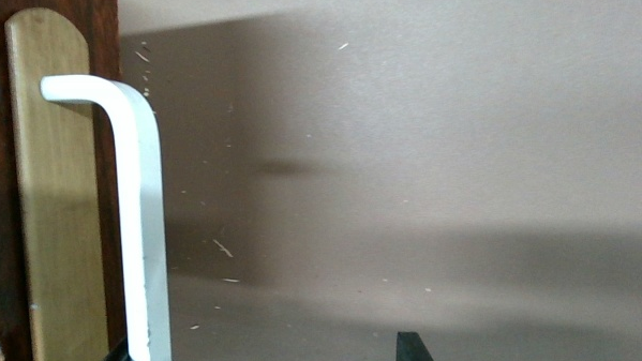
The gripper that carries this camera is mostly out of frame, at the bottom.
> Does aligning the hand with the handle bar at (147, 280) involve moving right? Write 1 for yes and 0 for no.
0
